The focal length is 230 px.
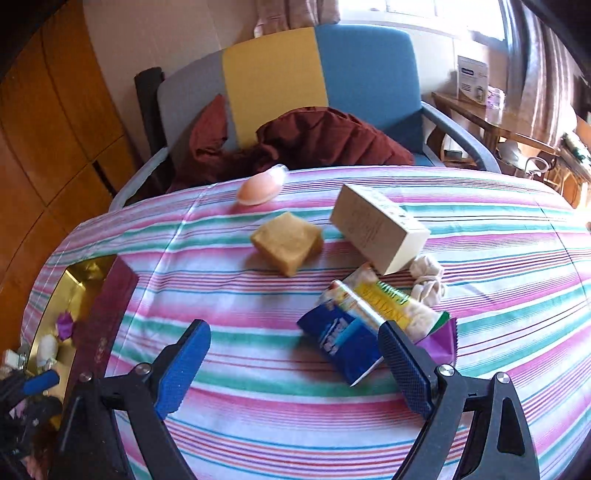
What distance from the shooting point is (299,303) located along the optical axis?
0.23 metres

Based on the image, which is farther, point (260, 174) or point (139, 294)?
point (260, 174)

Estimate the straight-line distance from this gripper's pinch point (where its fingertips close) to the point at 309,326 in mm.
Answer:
57

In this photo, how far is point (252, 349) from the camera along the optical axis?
19.9cm

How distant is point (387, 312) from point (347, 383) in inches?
2.72

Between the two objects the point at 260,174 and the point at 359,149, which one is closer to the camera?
the point at 260,174

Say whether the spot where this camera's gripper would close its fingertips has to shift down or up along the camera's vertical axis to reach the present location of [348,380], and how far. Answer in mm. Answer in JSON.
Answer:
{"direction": "down", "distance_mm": 56}

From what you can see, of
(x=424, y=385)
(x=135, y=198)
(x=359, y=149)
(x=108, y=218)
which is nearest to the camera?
(x=424, y=385)

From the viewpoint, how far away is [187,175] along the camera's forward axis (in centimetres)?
69.9

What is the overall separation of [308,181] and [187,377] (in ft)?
1.11

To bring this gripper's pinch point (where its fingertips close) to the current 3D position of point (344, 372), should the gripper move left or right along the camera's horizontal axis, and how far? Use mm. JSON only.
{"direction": "right", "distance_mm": 37}

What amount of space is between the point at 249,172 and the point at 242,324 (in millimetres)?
525

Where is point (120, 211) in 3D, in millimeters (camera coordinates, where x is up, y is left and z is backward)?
(131, 491, -497)

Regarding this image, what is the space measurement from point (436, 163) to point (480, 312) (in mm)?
768

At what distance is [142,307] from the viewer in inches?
10.05

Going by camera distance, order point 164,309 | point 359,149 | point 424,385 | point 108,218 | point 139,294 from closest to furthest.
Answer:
point 424,385
point 164,309
point 139,294
point 359,149
point 108,218

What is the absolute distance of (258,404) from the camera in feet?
0.54

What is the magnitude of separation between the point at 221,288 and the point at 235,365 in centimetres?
9.2

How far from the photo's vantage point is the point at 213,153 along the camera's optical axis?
63.1 centimetres

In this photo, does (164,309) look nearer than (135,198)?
Yes

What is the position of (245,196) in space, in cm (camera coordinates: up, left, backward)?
(9.1, 7.1, -32.2)

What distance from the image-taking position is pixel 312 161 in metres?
0.51

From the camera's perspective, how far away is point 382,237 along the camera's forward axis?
0.20 metres

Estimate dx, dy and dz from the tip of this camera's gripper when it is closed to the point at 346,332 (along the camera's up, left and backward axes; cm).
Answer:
(-2.1, -3.9, -3.4)

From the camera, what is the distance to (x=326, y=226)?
0.29 meters

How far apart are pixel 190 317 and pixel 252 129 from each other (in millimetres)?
814

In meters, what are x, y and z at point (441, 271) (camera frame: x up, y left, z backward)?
(-0.013, -0.144, -0.187)
